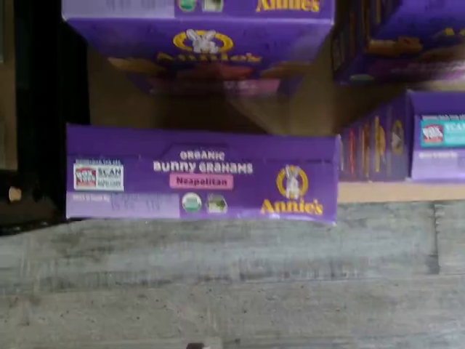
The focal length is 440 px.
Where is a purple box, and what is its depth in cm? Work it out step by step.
Location: (126, 174)
Opposite edges: (67, 171), (338, 177)
Span in the image = √((338 - 67)² + (177 - 171)²) = 271 px
Physical span ≈ 13.5 cm
Depth = focal length · physical span / span in the image = 440 · 13.5 / 271 = 21.9 cm
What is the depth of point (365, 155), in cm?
30.4
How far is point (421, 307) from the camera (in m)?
0.48
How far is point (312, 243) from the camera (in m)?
0.49
